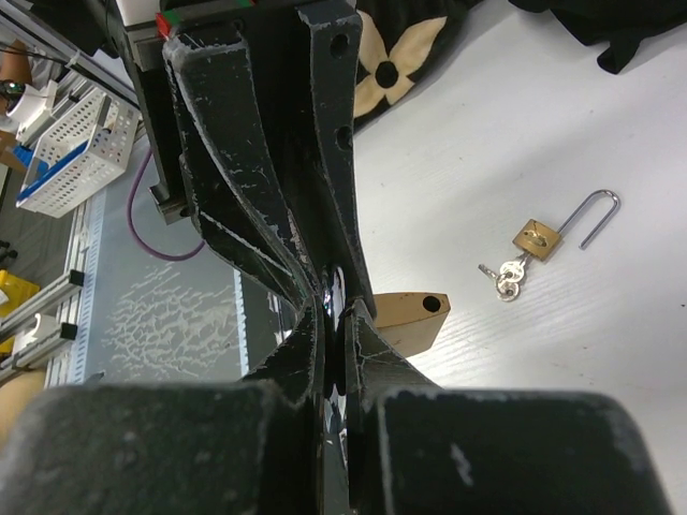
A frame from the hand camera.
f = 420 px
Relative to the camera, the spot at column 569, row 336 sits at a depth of 0.326 m.
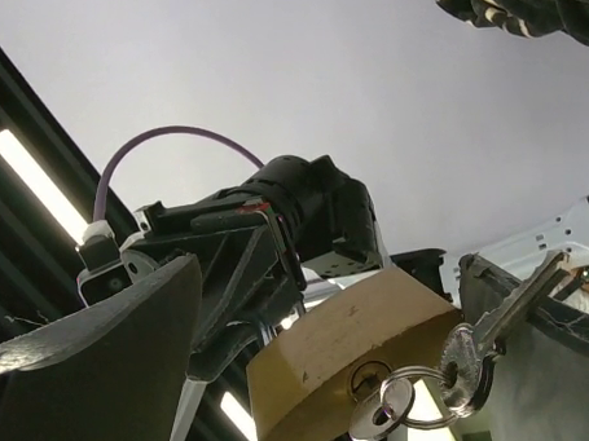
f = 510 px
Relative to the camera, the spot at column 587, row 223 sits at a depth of 0.485 m.
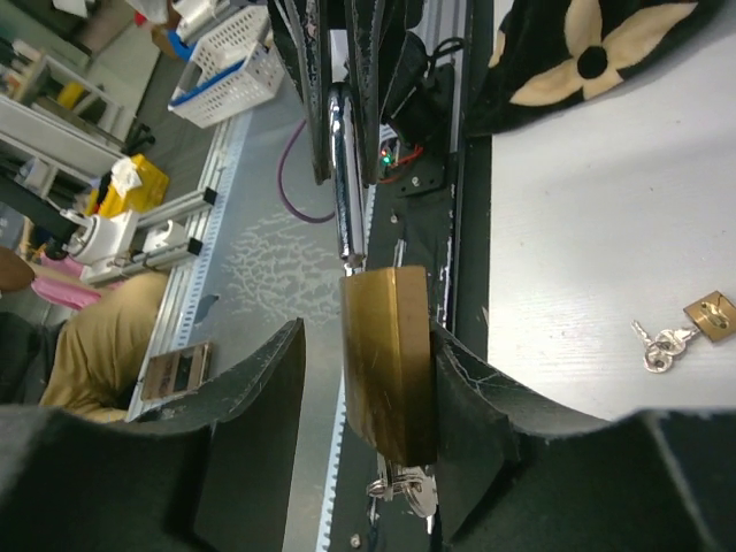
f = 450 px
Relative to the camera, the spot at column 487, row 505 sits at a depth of 0.069 m.
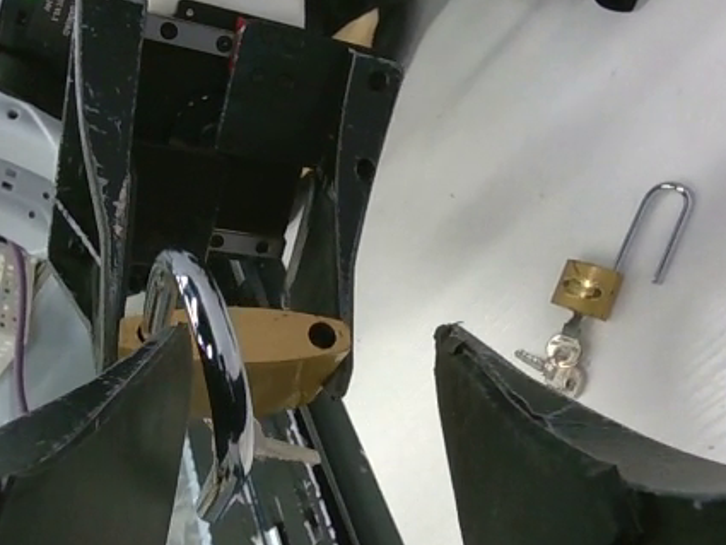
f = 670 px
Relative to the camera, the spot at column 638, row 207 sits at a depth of 0.361 m.
